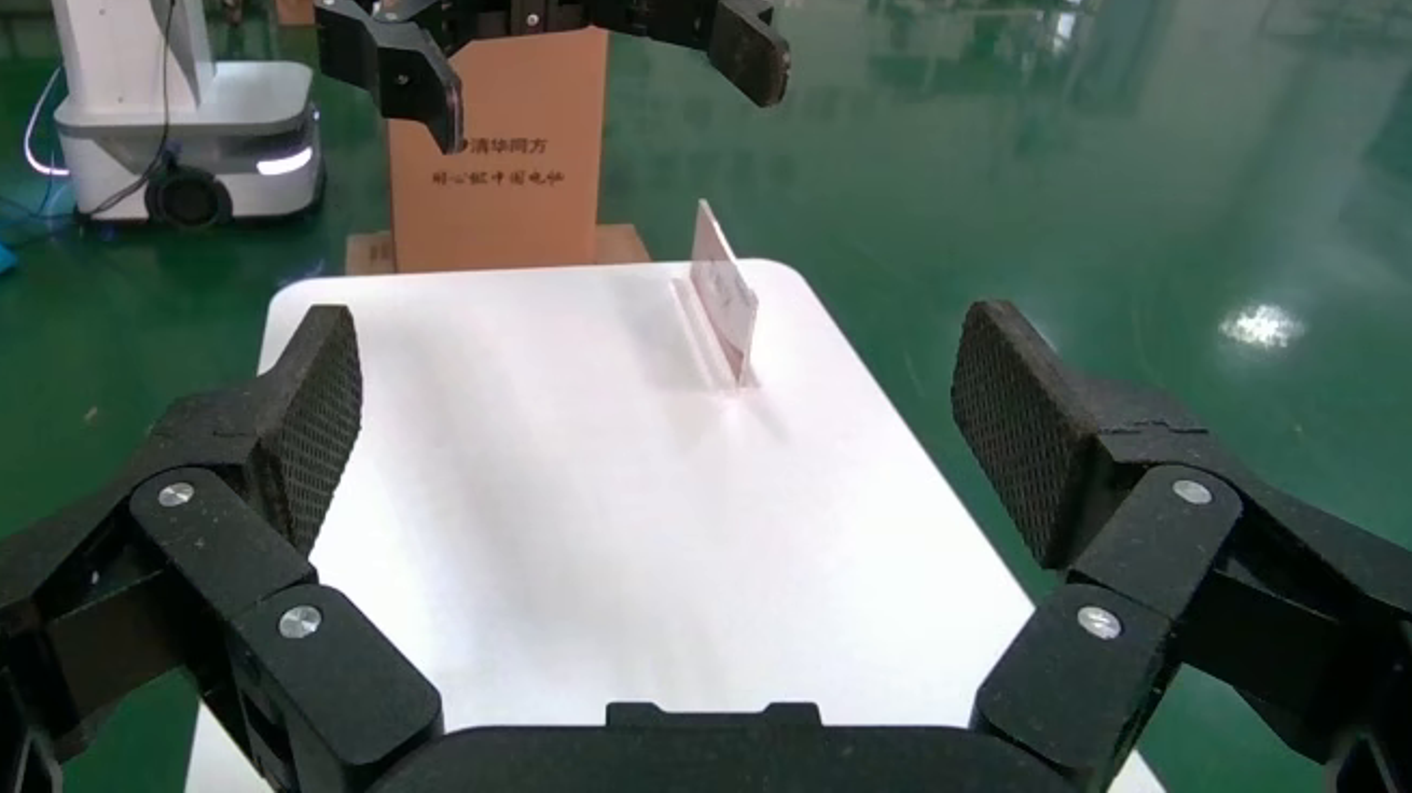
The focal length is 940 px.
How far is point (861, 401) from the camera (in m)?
0.858
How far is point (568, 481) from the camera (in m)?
0.772
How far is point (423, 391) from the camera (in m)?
0.866
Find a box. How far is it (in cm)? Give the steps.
Position in the image: (499, 201)
Endpoints: (390, 155), (601, 146)
Apparent size = sqrt((601 - 390)^2 + (155 - 146)^2) = 211 px
Actual size: about 43.5 cm
Depth = focal length * actual size / apparent size = 940 * 43.5 / 211 = 193.8 cm
